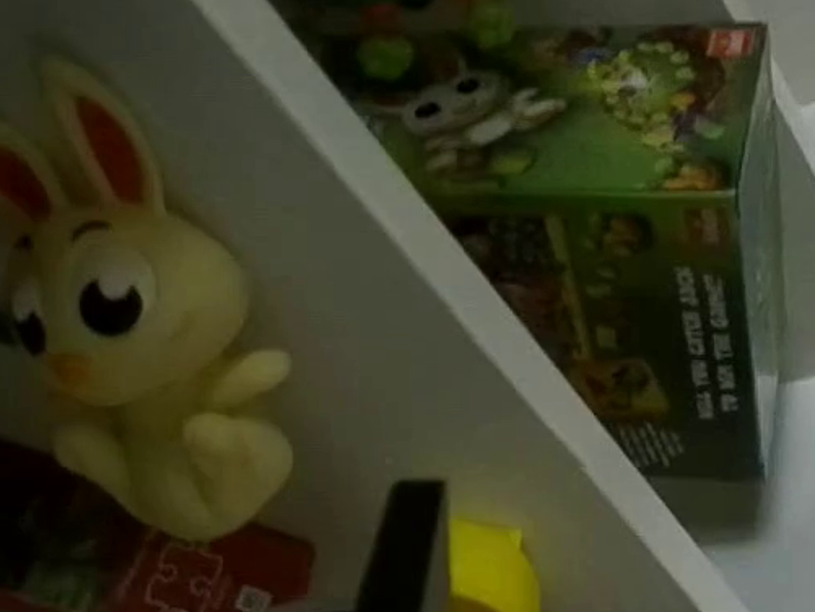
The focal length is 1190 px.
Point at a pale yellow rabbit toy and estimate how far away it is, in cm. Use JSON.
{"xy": [126, 287], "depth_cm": 28.1}
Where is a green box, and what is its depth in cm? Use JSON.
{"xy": [581, 140], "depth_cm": 50.0}
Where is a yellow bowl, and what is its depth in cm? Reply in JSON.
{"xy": [495, 591], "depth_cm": 35.9}
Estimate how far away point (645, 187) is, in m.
0.47
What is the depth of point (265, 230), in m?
0.30
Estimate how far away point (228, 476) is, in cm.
31.2
